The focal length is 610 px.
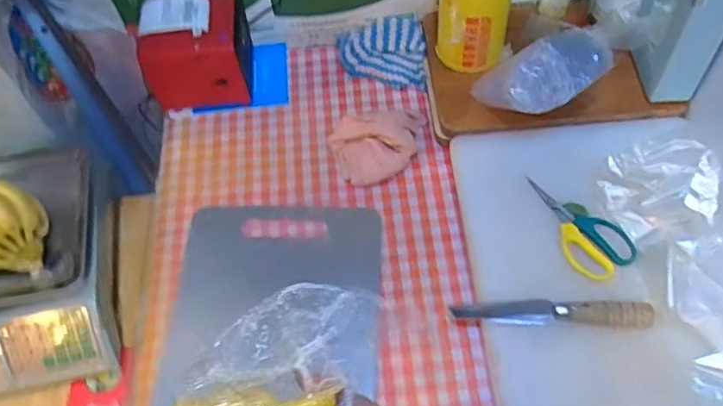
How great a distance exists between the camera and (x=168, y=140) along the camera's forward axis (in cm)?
85.4

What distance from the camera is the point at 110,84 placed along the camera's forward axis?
962 mm

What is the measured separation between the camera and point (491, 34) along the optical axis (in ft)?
2.592

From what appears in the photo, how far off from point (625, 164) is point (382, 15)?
0.416 m

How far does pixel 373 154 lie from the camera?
2.576 feet

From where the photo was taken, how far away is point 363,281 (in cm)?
71.5

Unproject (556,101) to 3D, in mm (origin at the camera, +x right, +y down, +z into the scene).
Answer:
(233, -121, 726)

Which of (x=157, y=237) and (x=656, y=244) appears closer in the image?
(x=656, y=244)

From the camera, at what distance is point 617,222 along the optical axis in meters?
0.696

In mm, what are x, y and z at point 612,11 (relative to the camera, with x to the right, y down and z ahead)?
(329, -251, 800)

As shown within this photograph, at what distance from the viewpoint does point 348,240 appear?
2.444 feet

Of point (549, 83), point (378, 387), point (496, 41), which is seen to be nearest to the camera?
point (378, 387)

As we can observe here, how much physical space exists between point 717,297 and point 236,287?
0.521m

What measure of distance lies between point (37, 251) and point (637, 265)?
0.736 m

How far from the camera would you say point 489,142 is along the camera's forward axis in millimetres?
761

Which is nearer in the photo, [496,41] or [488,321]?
[488,321]

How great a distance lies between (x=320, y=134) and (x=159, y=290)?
29.2 centimetres

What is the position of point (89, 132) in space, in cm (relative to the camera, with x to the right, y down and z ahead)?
(-44.7, -11.6, 101.1)

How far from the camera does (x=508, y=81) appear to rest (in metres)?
0.716

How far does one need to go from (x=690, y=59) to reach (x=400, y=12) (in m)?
0.395

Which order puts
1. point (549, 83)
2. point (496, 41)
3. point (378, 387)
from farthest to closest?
point (496, 41) → point (549, 83) → point (378, 387)

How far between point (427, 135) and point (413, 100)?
0.198 ft
